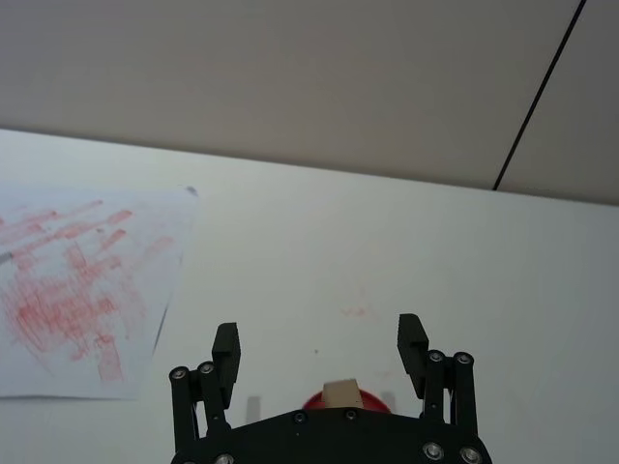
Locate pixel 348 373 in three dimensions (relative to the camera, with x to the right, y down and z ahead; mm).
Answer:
(26, 100, 268)

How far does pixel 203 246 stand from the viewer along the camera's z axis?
1.066 ft

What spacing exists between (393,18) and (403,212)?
0.172 m

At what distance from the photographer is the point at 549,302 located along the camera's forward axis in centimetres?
32.3

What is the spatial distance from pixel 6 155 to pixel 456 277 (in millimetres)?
452

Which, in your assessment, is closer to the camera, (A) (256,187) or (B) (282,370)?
(B) (282,370)

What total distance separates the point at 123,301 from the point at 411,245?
0.245 meters

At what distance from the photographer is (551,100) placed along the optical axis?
14.50 inches

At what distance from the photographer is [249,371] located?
262 mm

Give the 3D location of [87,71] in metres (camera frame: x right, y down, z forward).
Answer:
(-0.217, -0.156, 0.364)

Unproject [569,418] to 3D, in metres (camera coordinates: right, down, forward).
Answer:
(0.181, 0.131, 0.264)

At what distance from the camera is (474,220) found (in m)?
0.374

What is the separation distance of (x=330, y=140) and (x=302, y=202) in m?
0.090

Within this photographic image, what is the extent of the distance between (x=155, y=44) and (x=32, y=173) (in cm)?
17.3

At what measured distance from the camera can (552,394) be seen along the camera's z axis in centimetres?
27.2

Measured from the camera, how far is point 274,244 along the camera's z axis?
0.333 metres

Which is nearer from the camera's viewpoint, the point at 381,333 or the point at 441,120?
the point at 381,333

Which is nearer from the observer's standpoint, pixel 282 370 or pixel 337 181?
pixel 282 370

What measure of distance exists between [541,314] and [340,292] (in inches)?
6.64

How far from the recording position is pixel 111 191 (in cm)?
35.9

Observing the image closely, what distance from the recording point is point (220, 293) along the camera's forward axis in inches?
11.74
